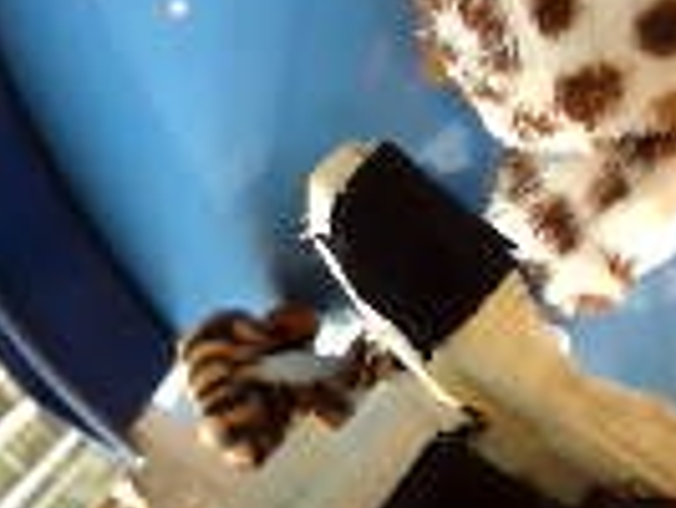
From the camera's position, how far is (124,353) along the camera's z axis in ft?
0.867

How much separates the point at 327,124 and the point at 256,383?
0.115 m

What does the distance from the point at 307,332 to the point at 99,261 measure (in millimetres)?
166

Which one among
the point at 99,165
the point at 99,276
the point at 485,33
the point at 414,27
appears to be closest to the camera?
the point at 485,33

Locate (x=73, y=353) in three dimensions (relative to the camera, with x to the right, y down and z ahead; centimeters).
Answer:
(-16.6, 7.5, 22.5)

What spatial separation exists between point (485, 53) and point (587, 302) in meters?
0.056

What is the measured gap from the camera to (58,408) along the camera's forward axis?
1.083ft

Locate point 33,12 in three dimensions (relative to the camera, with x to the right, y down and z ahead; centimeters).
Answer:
(-18.7, -13.1, 15.9)

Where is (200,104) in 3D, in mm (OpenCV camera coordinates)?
(-64, -67, 163)

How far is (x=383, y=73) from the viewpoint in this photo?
0.130m

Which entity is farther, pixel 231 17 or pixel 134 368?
pixel 134 368

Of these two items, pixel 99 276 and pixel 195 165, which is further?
pixel 99 276

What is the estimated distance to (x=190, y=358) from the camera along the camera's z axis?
0.587 ft

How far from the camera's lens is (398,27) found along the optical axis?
0.385ft

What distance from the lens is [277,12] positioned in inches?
4.93

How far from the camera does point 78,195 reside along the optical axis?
0.247 m

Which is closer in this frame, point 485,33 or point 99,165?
point 485,33

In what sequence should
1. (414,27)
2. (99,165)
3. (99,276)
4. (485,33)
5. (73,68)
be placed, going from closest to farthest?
(485,33), (414,27), (73,68), (99,165), (99,276)

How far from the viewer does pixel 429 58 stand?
0.120m

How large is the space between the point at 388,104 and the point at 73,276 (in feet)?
0.779

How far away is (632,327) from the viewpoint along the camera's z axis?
0.174 m

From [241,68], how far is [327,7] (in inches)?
1.87

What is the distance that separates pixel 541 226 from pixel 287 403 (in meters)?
0.132
